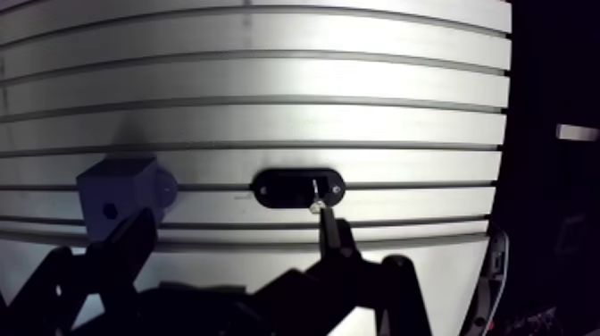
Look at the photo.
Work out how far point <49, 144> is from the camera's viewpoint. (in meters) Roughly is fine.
Point <49, 144> sits about 0.36 meters away.

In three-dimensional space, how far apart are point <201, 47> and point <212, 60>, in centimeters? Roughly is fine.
About 2 centimeters apart.

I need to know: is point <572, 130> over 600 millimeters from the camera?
yes

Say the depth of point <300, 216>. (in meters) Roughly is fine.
Roughly 0.41 meters.

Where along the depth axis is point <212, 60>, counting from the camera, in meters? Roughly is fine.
Depth: 0.34 meters.

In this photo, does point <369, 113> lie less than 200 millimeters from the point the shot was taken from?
no

